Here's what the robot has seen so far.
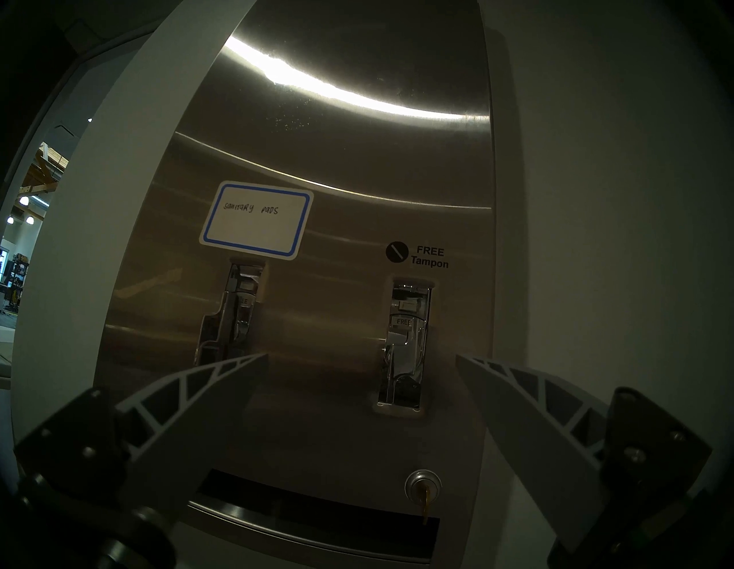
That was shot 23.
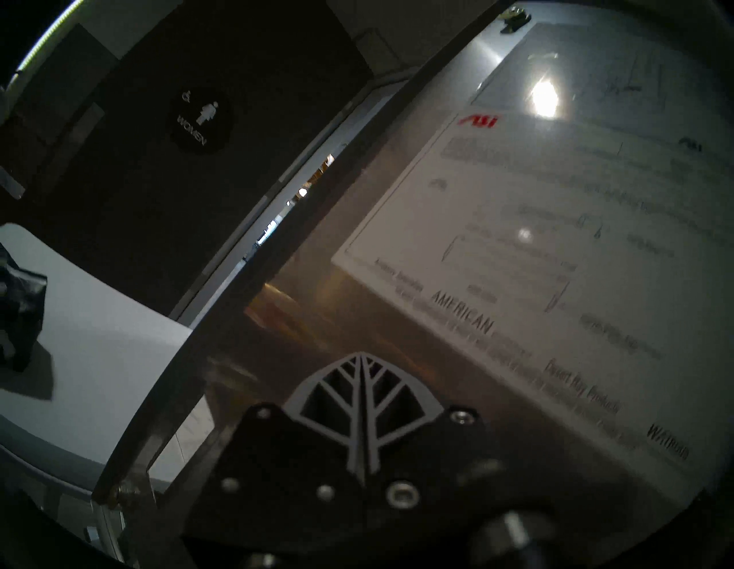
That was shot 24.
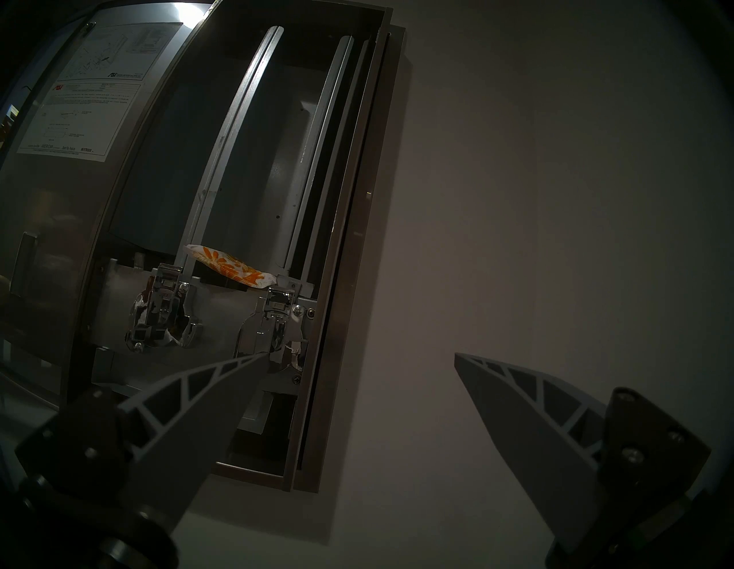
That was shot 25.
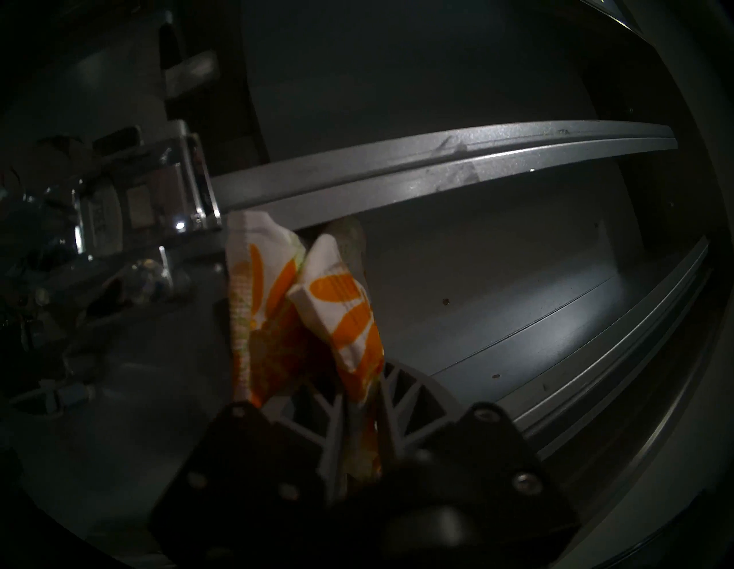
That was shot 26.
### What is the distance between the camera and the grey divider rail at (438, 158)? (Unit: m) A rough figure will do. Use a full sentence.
The estimated depth of the grey divider rail at (438, 158) from the camera is 0.11m.

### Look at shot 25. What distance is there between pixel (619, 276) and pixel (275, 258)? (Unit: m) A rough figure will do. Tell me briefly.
Pixel (275, 258) lies at a distance from pixel (619, 276) of about 0.40m.

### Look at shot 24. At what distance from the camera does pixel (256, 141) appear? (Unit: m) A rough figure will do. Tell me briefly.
Measured from the camera, pixel (256, 141) is 1.32m away.

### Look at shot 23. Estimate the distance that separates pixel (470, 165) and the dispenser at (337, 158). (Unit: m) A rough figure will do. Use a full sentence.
The actual distance between pixel (470, 165) and the dispenser at (337, 158) is close to 0.11m.

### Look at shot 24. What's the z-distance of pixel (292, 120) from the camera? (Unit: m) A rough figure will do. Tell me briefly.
Along the camera's viewing axis, pixel (292, 120) is 1.39m out.

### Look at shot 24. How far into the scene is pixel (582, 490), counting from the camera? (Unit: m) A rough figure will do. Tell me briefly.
The camera depth at pixel (582, 490) is 0.07m.

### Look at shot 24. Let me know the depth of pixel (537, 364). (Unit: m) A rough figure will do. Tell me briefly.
The depth of pixel (537, 364) is 0.09m.

